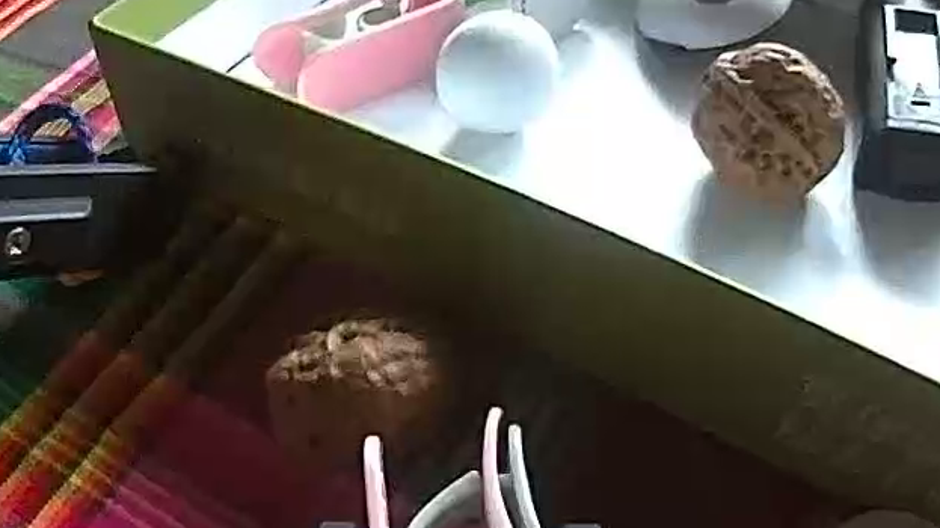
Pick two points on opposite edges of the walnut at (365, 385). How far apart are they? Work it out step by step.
True size ~ 2.8 cm
Endpoints: (267, 412), (447, 363)
Apparent size = sqrt((447 - 267)**2 + (412 - 363)**2) = 187 px
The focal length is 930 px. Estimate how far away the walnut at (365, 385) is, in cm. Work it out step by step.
Distance = focal length * true size / apparent size = 930 * 2.8 / 187 = 13.9 cm
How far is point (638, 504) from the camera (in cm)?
14.3
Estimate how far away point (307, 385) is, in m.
0.132
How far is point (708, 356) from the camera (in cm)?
13.6
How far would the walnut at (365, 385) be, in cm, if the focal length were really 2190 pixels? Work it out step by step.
Distance = focal length * true size / apparent size = 2190 * 2.8 / 187 = 32.8 cm
